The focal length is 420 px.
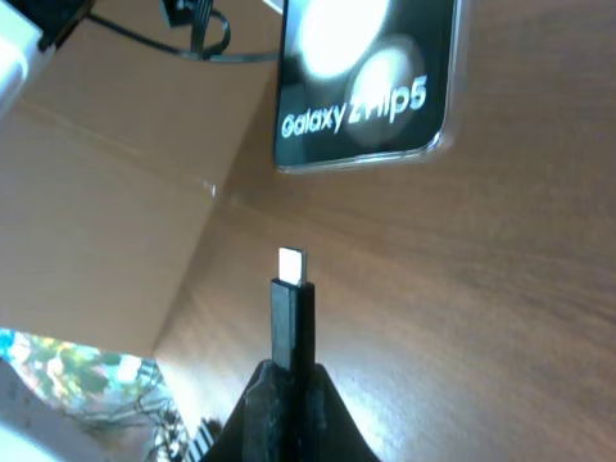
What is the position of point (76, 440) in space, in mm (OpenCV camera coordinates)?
(-180, 163, 317)

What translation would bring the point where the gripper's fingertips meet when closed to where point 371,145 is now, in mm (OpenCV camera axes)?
(20, -58, 19)

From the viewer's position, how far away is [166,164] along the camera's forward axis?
2.854ft

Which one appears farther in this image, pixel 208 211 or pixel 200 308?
pixel 208 211

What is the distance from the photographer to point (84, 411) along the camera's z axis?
2.331 meters

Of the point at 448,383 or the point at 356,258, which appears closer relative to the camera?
the point at 448,383

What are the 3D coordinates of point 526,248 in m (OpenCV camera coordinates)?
(0.176, 0.014, 0.338)

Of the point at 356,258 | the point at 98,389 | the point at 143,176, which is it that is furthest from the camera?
the point at 98,389

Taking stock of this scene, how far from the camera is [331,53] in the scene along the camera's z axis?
0.129 metres

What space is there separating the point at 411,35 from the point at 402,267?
34.5 centimetres

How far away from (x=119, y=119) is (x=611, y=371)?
84.4 centimetres

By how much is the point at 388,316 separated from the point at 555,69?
10.85 inches

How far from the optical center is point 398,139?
4.24 inches

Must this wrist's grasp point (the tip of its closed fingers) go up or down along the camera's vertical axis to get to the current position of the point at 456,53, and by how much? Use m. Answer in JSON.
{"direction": "up", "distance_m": 0.077}

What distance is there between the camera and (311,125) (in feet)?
0.436

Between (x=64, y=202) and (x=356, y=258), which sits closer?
(x=356, y=258)

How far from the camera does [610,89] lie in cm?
33.1

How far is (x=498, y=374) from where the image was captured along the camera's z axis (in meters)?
0.321

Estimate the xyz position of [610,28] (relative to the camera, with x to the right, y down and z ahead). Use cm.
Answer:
(25.2, -16.9, 34.9)

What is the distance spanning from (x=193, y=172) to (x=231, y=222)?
16.8 cm

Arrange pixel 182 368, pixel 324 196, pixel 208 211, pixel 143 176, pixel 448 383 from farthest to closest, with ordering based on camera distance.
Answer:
pixel 208 211 → pixel 143 176 → pixel 182 368 → pixel 324 196 → pixel 448 383

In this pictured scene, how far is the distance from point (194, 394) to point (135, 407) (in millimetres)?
2095

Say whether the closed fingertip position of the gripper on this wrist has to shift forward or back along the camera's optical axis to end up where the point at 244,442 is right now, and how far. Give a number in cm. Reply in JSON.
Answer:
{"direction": "back", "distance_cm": 3.6}

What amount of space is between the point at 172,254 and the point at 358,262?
1.797 feet

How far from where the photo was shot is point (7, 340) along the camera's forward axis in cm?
214.0

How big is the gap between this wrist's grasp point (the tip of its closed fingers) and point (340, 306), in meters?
0.398

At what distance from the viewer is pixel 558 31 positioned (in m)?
0.386
